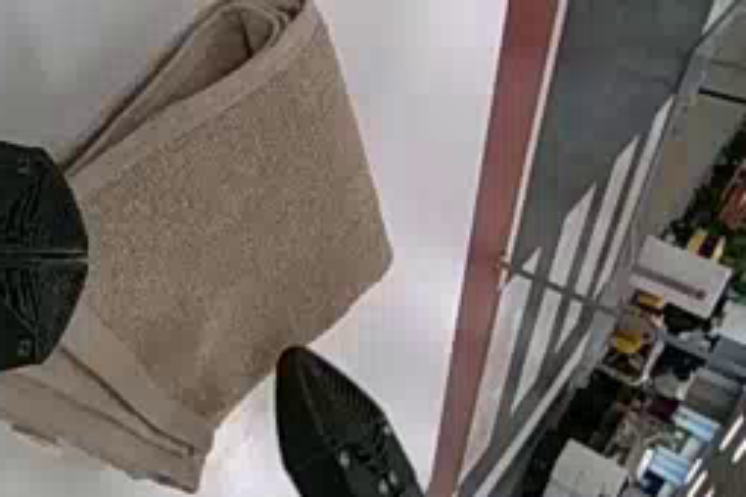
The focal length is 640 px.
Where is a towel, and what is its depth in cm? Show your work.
Location: (215, 169)
Opposite edges: (30, 436), (343, 78)
Size in the image = √((343 - 30)² + (436 - 78)²) = 476 px
Physical size ≈ 19.5 cm
Depth = focal length · physical size / size in the image = 640 · 19.5 / 476 = 26.2 cm
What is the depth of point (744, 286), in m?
8.30
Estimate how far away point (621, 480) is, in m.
7.61
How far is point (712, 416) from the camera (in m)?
7.82
